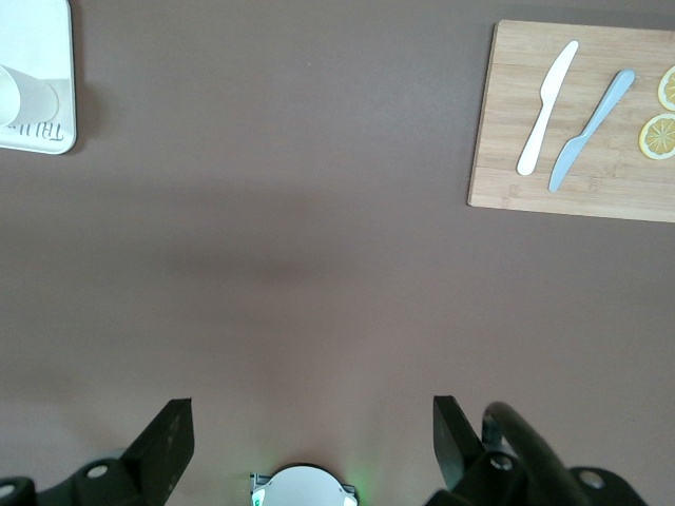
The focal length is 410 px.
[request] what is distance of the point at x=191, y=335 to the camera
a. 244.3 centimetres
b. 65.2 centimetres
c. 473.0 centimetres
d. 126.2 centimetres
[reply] b. 65.2 centimetres
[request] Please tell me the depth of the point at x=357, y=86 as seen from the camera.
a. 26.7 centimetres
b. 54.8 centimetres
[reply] b. 54.8 centimetres
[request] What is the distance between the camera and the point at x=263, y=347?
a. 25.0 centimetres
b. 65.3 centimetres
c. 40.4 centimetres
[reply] b. 65.3 centimetres
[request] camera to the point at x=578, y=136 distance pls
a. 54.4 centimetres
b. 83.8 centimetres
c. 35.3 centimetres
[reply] a. 54.4 centimetres
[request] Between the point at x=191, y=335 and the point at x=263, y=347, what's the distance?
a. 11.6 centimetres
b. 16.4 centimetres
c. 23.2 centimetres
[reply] a. 11.6 centimetres
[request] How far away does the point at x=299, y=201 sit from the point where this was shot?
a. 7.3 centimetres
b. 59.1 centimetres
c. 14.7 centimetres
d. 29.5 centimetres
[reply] b. 59.1 centimetres
